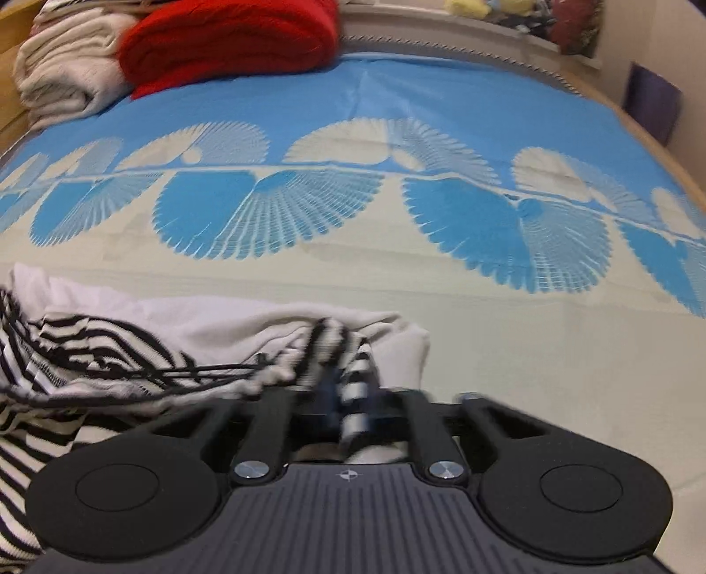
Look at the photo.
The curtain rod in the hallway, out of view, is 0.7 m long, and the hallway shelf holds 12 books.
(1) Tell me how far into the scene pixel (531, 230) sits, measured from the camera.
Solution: 31.0 centimetres.
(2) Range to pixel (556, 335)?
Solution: 23.3 centimetres.
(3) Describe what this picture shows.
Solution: A dark gripper is held over a black-and-white striped cloth and a white cloth on a bed with a blue and cream patterned cover, with folded bedding at the far end.
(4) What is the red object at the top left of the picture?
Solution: It is a folded red blanket or similar thick cloth.
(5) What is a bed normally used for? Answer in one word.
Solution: Sleeping
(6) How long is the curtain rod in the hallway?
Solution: The curtain rod in the hallway is 0.7 m long.
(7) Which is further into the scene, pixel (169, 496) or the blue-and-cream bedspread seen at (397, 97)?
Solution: The blue-and-cream bedspread seen at (397, 97).
